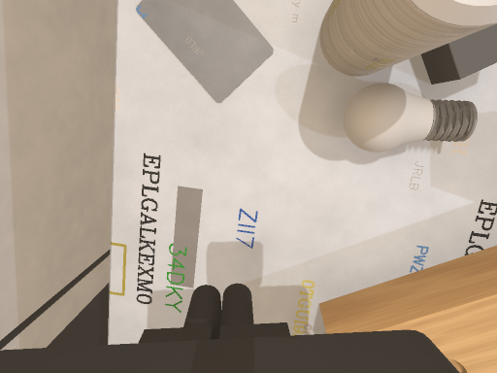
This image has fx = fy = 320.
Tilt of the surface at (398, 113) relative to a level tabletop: 15 degrees
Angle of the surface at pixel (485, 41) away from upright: 90 degrees
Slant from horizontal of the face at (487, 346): 0 degrees
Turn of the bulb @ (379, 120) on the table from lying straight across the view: 2 degrees
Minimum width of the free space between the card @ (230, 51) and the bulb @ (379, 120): 2.4 inches
